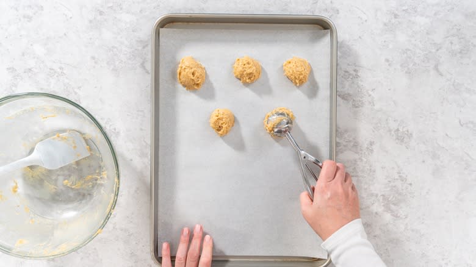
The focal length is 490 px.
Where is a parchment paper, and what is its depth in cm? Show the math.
Location: (248, 155)
Edge pixels: (233, 254), (248, 25)
Size in pixels = sqrt((248 - 233)**2 + (254 - 25)**2) = 229 px
Actual size ~ 41.1 cm
Distance = focal length * actual size / size in pixels = 490 * 41.1 / 229 = 87.9 cm
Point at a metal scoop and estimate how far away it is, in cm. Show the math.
Location: (301, 153)
Edge pixels: (276, 113), (313, 199)
Size in pixels = sqrt((313 - 276)**2 + (199 - 113)**2) = 94 px
Actual size ~ 16.3 cm
Distance = focal length * actual size / size in pixels = 490 * 16.3 / 94 = 85.0 cm
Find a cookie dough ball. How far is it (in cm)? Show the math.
Location: (191, 74)
Edge pixels: (185, 56), (196, 89)
Size in pixels = sqrt((196 - 185)**2 + (89 - 56)**2) = 35 px
Actual size ~ 6.0 cm
Distance = focal length * actual size / size in pixels = 490 * 6.0 / 35 = 84.0 cm
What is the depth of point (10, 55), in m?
0.909
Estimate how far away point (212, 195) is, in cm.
88.0
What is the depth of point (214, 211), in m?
0.882
